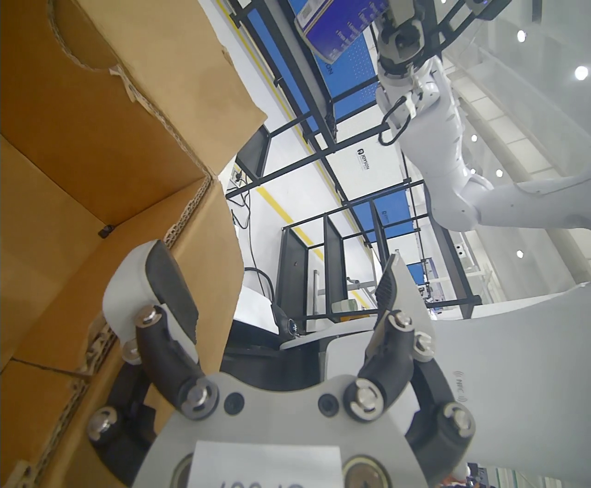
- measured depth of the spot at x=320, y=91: 89.2 cm
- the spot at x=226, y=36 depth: 191.1 cm
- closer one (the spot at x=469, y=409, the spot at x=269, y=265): the spot at x=469, y=409
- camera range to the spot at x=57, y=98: 14.1 cm
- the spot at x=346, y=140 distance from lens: 74.2 cm
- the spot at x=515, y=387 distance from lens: 24.8 cm
